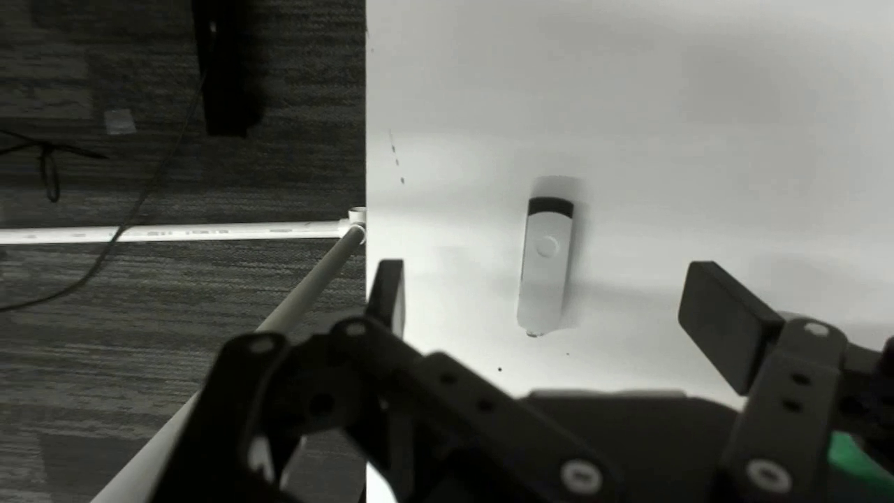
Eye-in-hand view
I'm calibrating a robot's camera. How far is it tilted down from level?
75 deg
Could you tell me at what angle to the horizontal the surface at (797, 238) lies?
0 deg
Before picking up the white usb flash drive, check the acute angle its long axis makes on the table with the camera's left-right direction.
87 deg
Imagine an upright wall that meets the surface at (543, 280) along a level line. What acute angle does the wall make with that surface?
87 deg
